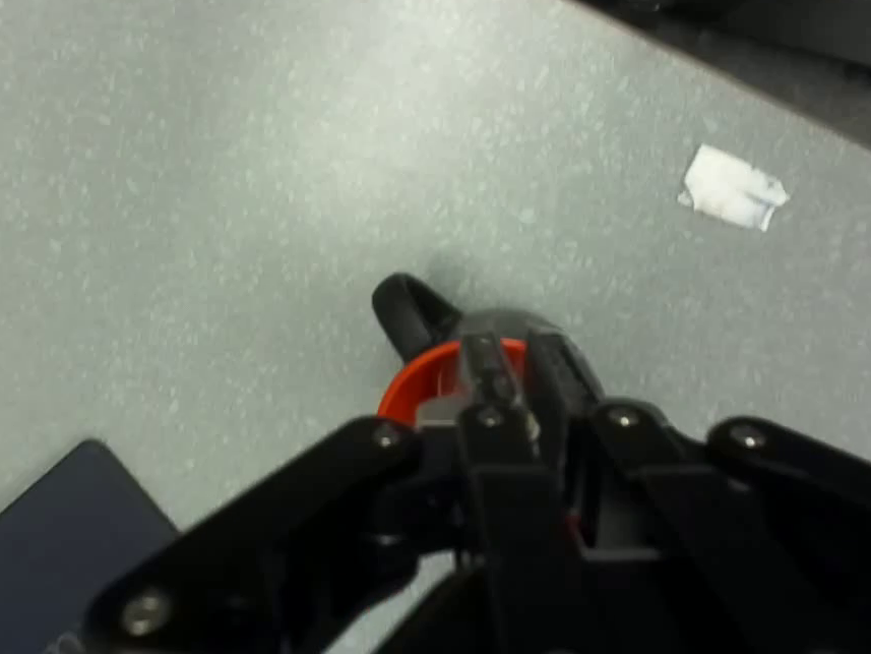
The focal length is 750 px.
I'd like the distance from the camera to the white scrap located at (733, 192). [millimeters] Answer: 311
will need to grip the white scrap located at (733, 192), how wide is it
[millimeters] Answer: 25
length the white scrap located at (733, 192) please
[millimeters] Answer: 38
